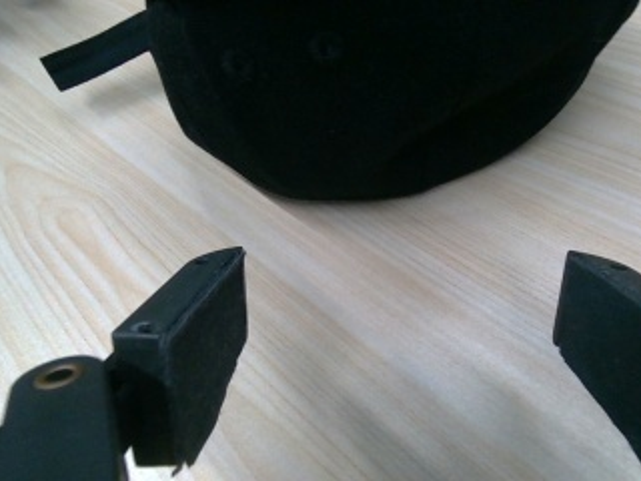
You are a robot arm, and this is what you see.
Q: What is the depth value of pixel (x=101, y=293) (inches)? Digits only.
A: 6.4
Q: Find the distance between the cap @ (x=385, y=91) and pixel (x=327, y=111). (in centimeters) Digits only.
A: 1.8
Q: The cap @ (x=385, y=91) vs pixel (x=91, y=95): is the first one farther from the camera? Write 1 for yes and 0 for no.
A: 0
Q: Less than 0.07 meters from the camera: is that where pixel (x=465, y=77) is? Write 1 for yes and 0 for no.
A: 0
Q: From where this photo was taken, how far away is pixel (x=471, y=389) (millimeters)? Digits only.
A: 117
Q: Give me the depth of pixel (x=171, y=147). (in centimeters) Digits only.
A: 20.6
